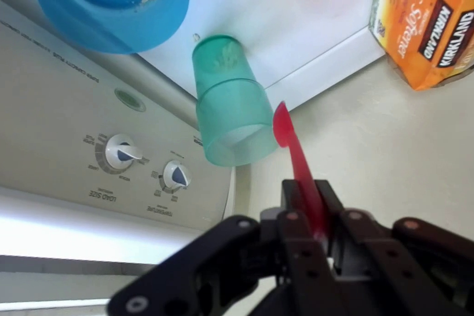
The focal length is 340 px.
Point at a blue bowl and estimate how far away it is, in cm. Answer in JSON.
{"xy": [120, 34], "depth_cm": 33.4}
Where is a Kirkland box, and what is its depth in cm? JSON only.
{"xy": [432, 39], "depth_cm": 35.5}
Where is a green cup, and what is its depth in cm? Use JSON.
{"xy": [235, 107], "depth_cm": 34.3}
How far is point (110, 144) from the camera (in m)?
0.360
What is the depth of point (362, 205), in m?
0.549
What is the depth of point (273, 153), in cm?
65.4
